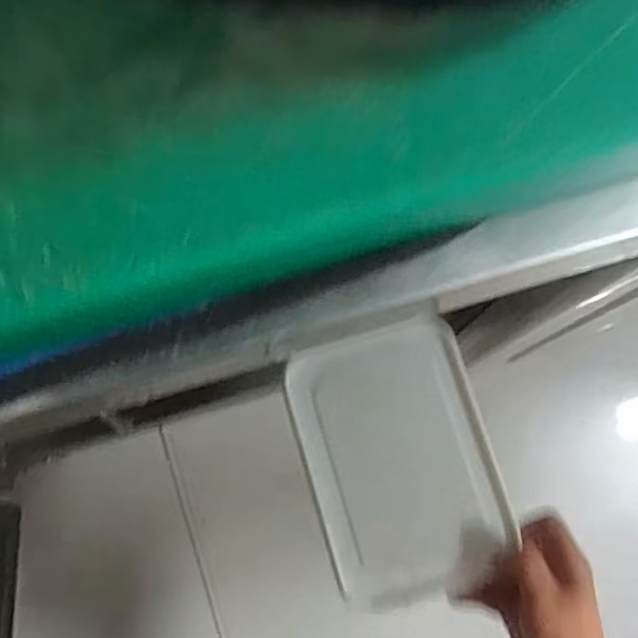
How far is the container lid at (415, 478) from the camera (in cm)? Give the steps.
Edge pixels: (369, 330), (453, 596)
Physical span ≈ 22.2 cm
Span in pixels = sqrt((453 - 369)^2 + (596 - 330)^2) = 279 px
Focal length ≈ 670 px
Distance = focal length * physical span / span in pixels = 670 * 22.2 / 279 = 53.3 cm
